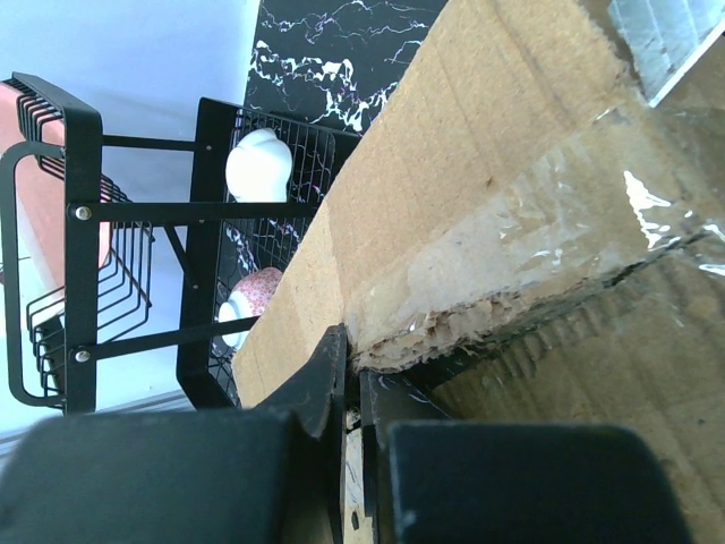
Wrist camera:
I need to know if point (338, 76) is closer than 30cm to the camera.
No
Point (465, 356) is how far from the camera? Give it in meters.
0.106
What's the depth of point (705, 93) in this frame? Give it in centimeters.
6.8
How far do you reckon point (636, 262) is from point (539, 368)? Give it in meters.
0.033
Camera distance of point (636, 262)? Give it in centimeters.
6.7
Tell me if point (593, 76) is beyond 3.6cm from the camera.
Yes
